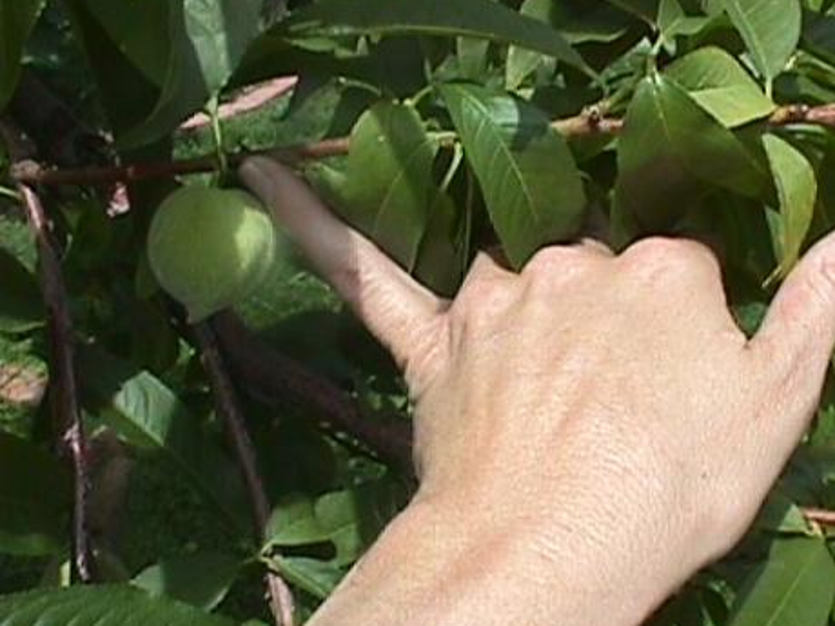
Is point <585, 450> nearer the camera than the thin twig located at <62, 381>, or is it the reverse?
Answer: Point <585, 450> is in front.
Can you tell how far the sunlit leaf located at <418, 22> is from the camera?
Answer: Approximately 80.7 centimeters.
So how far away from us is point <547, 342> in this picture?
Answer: Depth: 79.1 centimeters.
